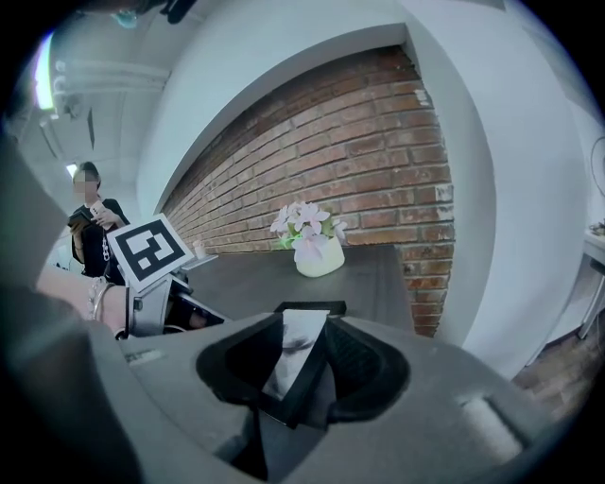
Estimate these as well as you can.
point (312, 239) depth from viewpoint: 0.25 m
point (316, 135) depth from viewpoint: 0.43 m
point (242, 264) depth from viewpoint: 0.57 m
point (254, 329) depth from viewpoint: 0.08 m
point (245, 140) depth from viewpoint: 0.57 m
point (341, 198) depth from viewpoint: 0.46 m
